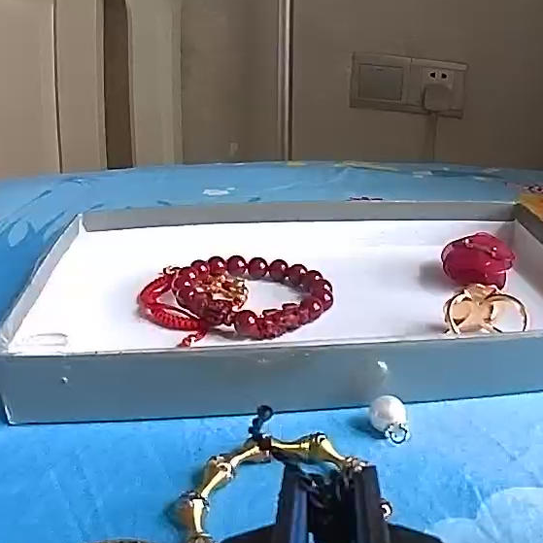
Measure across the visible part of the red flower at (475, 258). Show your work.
True size ≈ 4.2 cm
Edge pixels: (441, 257), (515, 261)
Size in the image = sqrt((515 - 441)^2 + (261 - 257)^2) = 74 px
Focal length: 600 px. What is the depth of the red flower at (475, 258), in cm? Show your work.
Depth = focal length * true size / size in the image = 600 * 4.2 / 74 = 34.1 cm
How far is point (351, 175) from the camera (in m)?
0.551
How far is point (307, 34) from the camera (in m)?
0.820
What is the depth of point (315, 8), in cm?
80.0
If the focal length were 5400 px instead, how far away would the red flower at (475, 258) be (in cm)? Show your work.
Depth = focal length * true size / size in the image = 5400 * 4.2 / 74 = 306.5 cm
